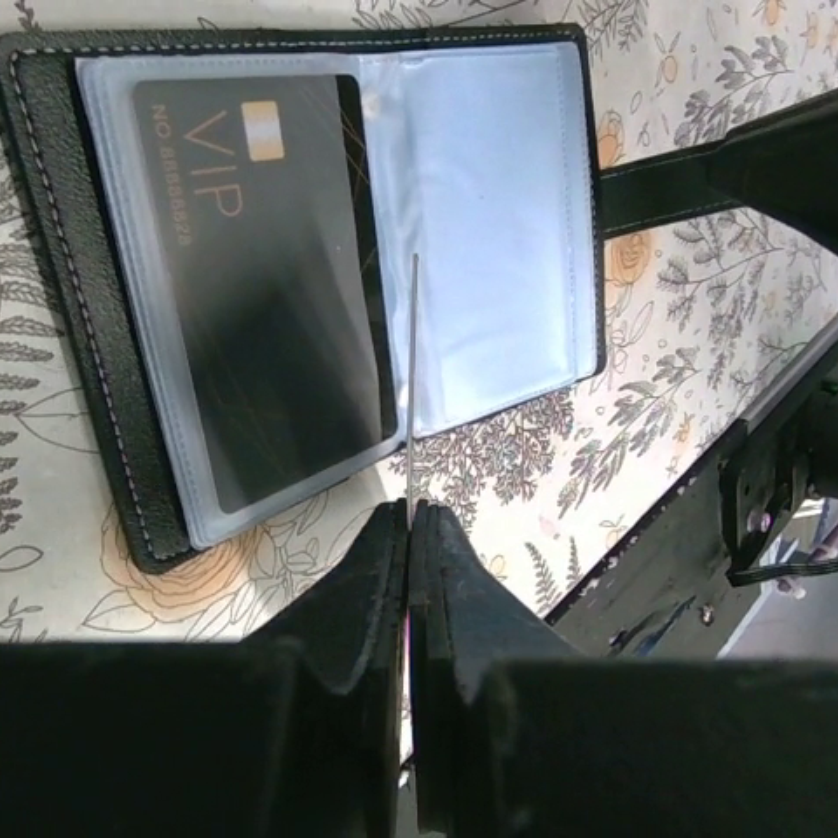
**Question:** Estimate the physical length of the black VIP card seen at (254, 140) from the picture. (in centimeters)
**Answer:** approximately 8.5cm

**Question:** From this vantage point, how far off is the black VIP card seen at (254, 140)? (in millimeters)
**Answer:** approximately 151mm

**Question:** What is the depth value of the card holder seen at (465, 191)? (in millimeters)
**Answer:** approximately 196mm

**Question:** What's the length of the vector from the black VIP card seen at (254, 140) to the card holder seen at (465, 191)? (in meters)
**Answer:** approximately 0.064m

